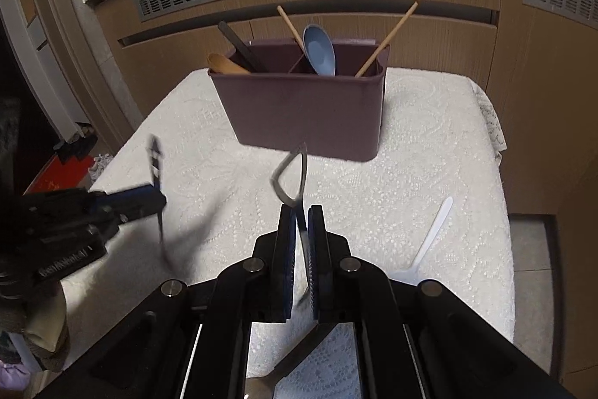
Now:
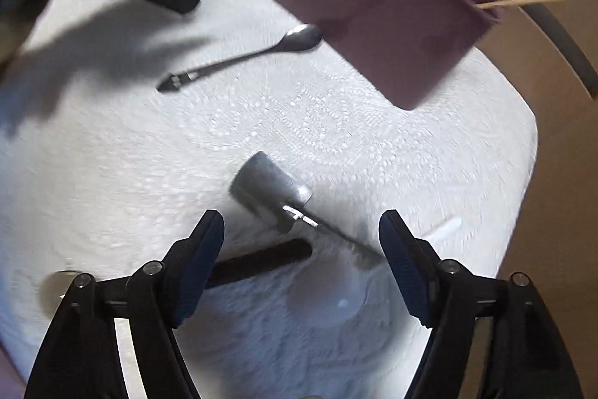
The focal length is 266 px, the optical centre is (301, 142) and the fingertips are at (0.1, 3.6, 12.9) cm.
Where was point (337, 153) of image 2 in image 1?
[347, 216]
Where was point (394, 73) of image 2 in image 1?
[348, 145]
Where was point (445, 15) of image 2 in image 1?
[351, 92]
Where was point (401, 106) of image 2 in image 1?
[367, 160]
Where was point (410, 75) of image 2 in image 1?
[358, 139]
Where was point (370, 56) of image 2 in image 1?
[328, 144]
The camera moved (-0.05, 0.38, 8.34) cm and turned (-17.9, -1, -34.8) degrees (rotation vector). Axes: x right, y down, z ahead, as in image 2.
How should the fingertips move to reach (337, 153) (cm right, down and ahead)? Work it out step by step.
Match in image 1: (347, 216)
Lens distortion: small
Without the rotation = (347, 216) rotated by (17.9, 1, 34.8) degrees = (325, 150)
Disparity in x = 325 - 337 = -12 px
Pixels from centre = 325 - 301 = 24 px
Depth = (focal length × move right - pixels from centre × move ahead) / disparity = (266 × (-0.05) - 24 × 8.34) / (-12) = (-13.3 - 200.16) / (-12) = -213.46 / (-12) = 17.8 cm
Right of the camera = (x - centre x) × depth / focal length = (337 - 301) × 17.8 / 266 = 2.4 cm
Down from the camera = (y - centre y) × depth / focal length = (153 - 142) × 17.8 / 266 = 0.7 cm
Offset = (right, down, depth) - fingertips = (2.4, 0.7, 17.8) - (0.1, 3.6, 12.9) = (2.3, -2.9, 4.9) cm
Between the fingers? no
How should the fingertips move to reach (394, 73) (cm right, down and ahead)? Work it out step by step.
Match in image 1: (348, 145)
Lens distortion: too large to triangulate
Depth ≈ 18.1 cm
Right of the camera ≈ 6.8 cm
Down from the camera ≈ -5.0 cm
Offset = (right, down, depth) - fingertips = (6.8, -5.0, 18.1) - (0.1, 3.6, 12.9) = (6.7, -8.6, 5.2) cm
Between the fingers? no
